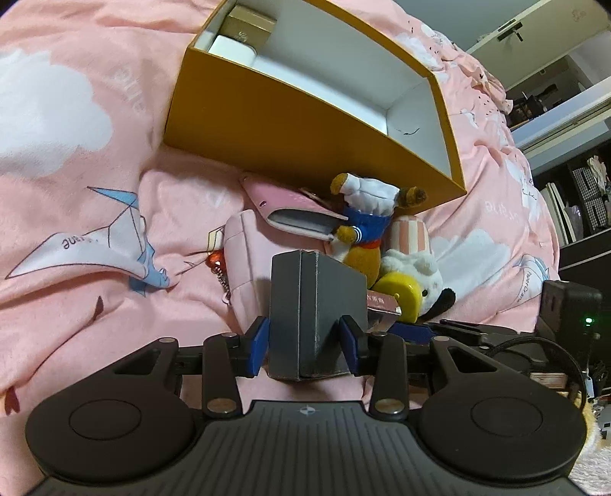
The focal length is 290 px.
Input: What's the camera's distance to the spot at (312, 154)?
Output: 24.5 centimetres
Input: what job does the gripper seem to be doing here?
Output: picking up or placing a small box
Input: The spot at (246, 305) closer than the dark grey rectangular cardboard box at (311, 305)? True or false?
Output: False
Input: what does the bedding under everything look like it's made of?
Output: soft fabric
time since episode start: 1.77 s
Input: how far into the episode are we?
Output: We're 1.77 s into the episode.
Input: depth from camera for the spot at (257, 153)
Output: 24.7 centimetres
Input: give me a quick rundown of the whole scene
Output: A black gripper with blue fingertips is at a small dark grey box on pink printed bedding. Around it are plush toys, a pink pouch and a larger open box that's mustard outside and white inside. Shelves and a door show in the background on the right.
